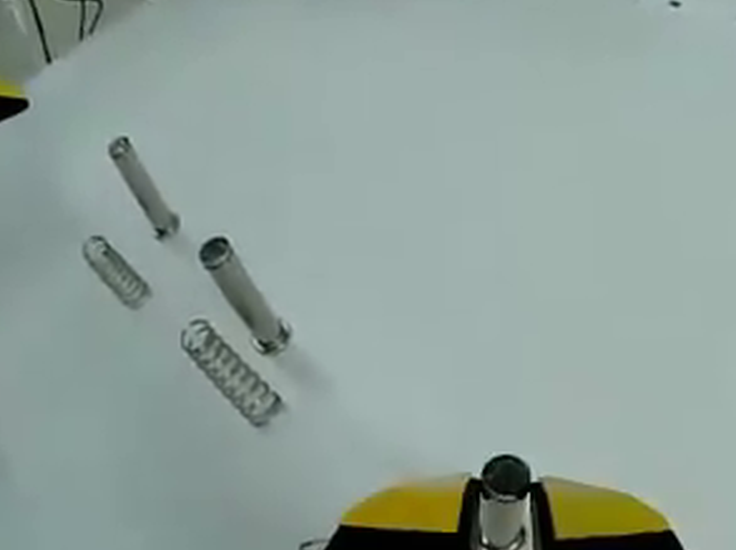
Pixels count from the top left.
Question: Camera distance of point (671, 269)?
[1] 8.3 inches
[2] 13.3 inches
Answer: 1

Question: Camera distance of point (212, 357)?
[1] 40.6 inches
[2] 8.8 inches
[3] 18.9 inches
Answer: 2

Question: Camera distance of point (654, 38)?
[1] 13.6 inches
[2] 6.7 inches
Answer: 1

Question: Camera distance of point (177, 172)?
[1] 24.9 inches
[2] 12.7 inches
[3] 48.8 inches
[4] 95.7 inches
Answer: 2

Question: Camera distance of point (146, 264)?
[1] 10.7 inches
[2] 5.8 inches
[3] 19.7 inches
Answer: 1

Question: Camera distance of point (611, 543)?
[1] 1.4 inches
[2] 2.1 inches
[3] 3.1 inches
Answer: 3

